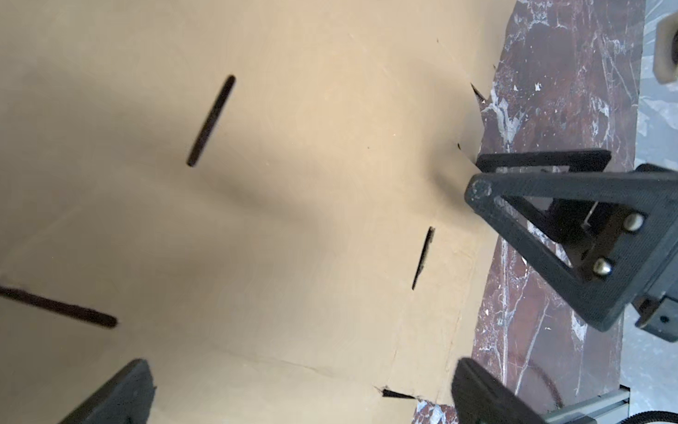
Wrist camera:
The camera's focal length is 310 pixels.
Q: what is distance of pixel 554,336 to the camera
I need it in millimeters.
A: 388
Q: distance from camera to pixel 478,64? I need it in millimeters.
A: 252
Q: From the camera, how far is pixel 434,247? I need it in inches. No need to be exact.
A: 8
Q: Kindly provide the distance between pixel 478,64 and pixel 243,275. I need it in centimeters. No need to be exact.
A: 23
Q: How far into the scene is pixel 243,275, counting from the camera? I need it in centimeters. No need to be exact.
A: 13
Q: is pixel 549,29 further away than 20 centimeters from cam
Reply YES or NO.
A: YES
